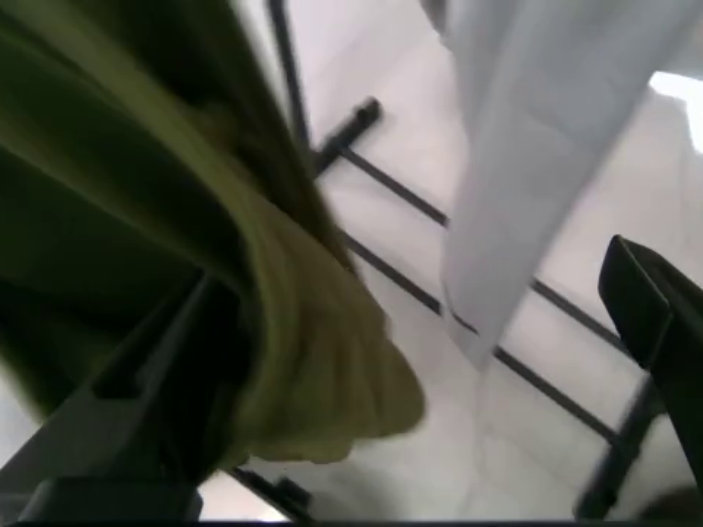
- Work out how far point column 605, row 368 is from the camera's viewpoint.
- 75.4 centimetres
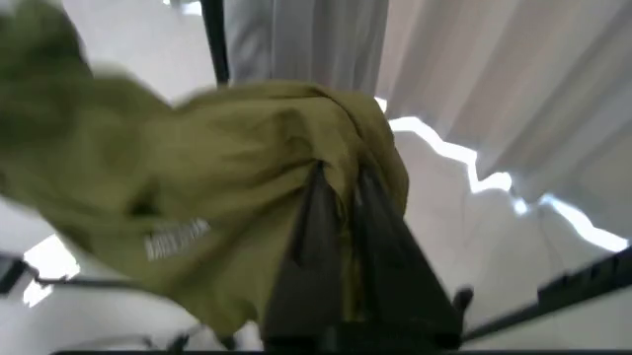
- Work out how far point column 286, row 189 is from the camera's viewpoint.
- 14.3 centimetres
